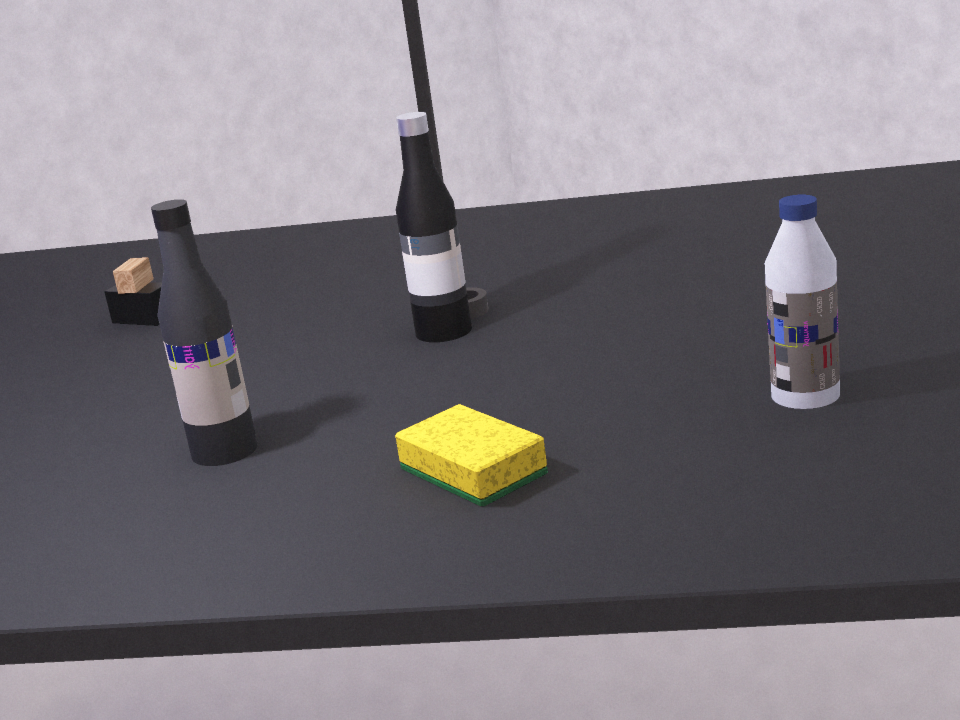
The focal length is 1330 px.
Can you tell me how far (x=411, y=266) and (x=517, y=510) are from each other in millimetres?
400

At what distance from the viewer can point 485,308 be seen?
4.724ft

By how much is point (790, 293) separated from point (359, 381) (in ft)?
1.439

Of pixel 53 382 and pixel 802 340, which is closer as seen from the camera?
pixel 802 340

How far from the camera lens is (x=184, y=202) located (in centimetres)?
111.7

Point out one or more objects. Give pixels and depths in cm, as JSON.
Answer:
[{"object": "bottle", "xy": [200, 346], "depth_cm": 113.4}]

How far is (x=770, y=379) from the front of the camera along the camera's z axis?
1.193 m

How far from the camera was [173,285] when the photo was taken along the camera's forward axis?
1.124 meters

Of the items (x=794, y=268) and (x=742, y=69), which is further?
(x=742, y=69)

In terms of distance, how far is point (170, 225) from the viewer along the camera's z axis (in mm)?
1108

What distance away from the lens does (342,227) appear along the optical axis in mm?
1819

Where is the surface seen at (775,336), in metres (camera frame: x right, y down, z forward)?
(0.248, -0.020, 1.120)

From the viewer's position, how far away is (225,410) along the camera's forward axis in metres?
1.161

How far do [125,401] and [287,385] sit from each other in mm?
167

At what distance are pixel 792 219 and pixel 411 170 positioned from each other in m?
0.411

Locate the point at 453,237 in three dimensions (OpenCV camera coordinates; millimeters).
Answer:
(-27, -124, 1351)

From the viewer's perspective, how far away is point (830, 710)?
2.131 metres

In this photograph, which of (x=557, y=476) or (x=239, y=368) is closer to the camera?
(x=557, y=476)
